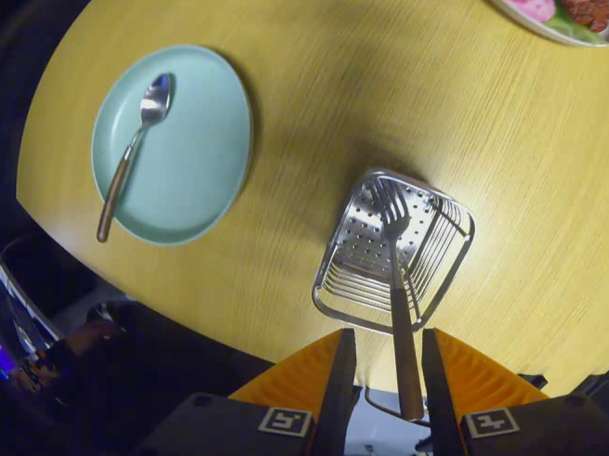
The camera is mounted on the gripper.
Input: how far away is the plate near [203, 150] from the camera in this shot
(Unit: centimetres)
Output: 27.2 centimetres
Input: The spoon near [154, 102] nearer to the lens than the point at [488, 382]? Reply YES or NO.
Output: NO
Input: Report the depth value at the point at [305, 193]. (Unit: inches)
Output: 10.5 inches
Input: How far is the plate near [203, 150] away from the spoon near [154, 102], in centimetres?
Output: 8.5 centimetres
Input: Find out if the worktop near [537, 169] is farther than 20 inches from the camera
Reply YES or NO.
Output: NO
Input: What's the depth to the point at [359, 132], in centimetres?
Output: 24.2 centimetres
